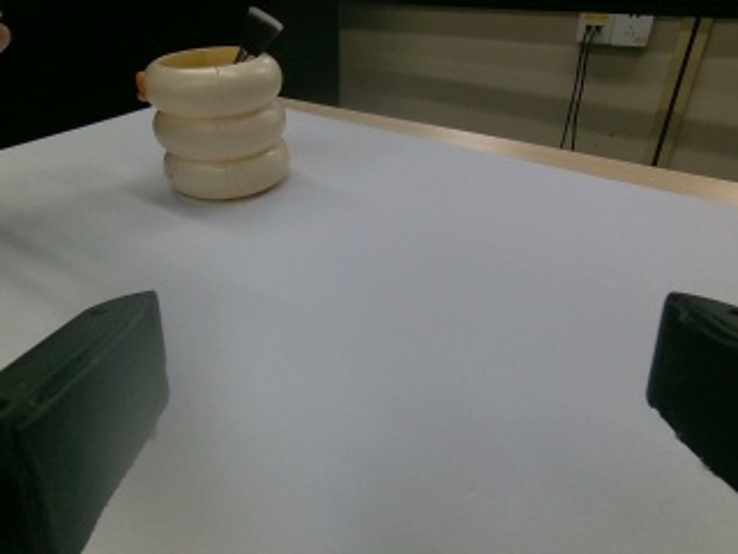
> Which one is less deep in the scene, the surface at x=672, y=257 or the holder at x=220, y=123?
the surface at x=672, y=257
> Is the surface at x=268, y=315 farther from the camera than the surface at x=107, y=458?
yes
> Compare the depth of the surface at x=575, y=238 and the surface at x=307, y=56; which is closer to the camera?
the surface at x=575, y=238
> how about the surface at x=358, y=49, is it farther than 330 cm from the camera
no
> I want to know how far the surface at x=381, y=162 is from the camera. No need to be exact.
45 cm
> How much distance lies between the surface at x=107, y=458 and the holder at x=220, y=123, point to point? No need to be exact.
32 cm
> The surface at x=307, y=56 and the surface at x=358, y=49: distance? No need to be exact.
36 cm
> What distance separates the surface at x=575, y=238 from the surface at x=268, y=315? No need to be exact.
20 cm
